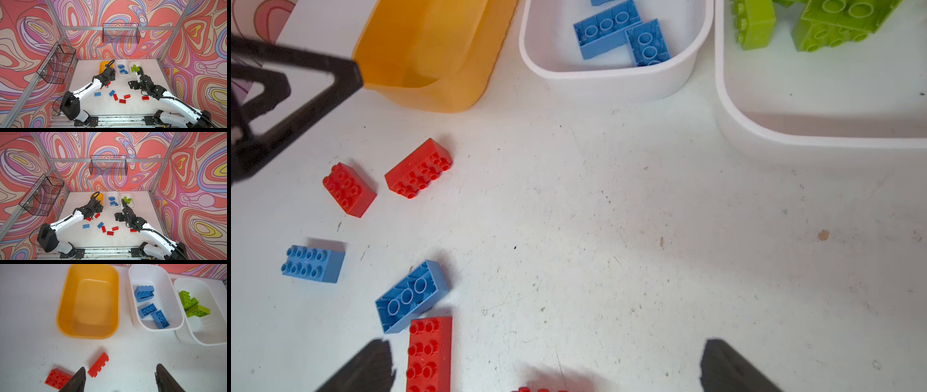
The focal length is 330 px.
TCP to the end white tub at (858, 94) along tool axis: 19.2 centimetres
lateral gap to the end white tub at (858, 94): right by 24.9 centimetres
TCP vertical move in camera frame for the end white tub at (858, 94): up
